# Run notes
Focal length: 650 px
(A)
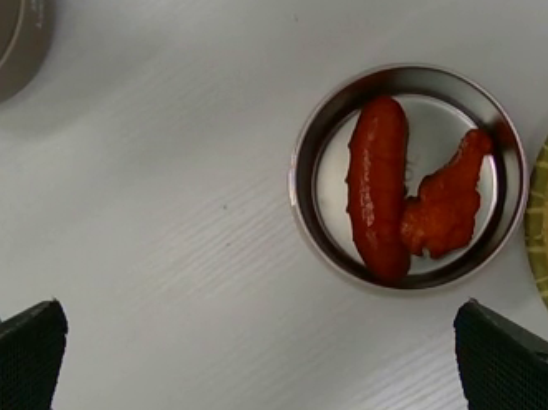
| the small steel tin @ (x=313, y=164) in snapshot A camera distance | 358 millimetres |
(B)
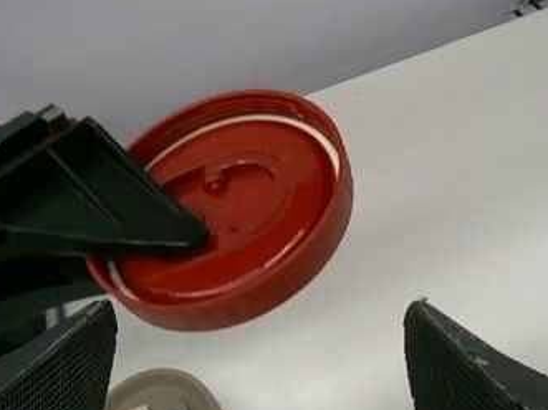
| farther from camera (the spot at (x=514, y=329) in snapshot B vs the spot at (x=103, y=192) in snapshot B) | the spot at (x=514, y=329) in snapshot B |
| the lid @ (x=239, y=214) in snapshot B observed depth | 266 millimetres |
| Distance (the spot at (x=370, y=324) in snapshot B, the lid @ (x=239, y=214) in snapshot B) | 370 millimetres |
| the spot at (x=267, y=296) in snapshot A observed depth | 369 millimetres |
